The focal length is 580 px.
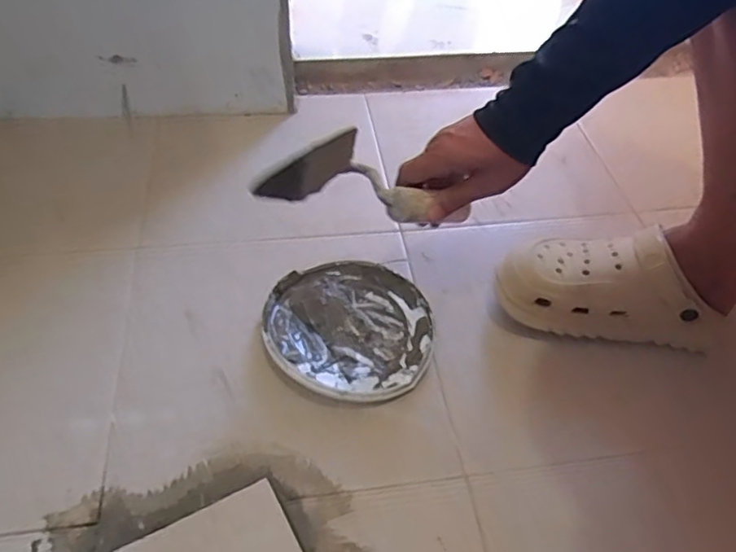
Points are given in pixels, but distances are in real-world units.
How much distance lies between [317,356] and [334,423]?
6.6 centimetres

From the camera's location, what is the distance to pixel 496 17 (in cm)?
142.2

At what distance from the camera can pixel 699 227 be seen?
53.8 cm

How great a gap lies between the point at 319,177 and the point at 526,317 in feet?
0.798

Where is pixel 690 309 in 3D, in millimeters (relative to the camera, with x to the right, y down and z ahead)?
(302, 32, 539)

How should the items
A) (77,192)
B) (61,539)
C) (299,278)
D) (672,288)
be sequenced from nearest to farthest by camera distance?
(61,539)
(672,288)
(299,278)
(77,192)

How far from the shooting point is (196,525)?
45.2cm

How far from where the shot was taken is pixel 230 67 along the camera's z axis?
827 millimetres

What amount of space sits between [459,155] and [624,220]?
0.318 meters

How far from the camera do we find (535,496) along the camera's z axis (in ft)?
1.574

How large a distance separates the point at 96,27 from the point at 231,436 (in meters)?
0.542

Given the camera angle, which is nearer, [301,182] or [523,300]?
[301,182]

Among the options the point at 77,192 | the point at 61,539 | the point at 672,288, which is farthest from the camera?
the point at 77,192

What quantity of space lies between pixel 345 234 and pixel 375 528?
33.2 centimetres

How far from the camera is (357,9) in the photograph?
4.203 feet

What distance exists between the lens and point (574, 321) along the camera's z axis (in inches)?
22.20

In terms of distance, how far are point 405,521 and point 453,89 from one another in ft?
2.123

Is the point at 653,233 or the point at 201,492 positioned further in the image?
the point at 653,233

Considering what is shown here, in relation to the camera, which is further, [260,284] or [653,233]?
[260,284]

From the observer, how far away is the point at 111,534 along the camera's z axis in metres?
0.445

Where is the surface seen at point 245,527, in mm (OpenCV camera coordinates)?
(-96, 197, 452)

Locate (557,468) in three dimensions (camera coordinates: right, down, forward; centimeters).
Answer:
(16.4, 16.6, 49.8)

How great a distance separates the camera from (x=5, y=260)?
62.6cm
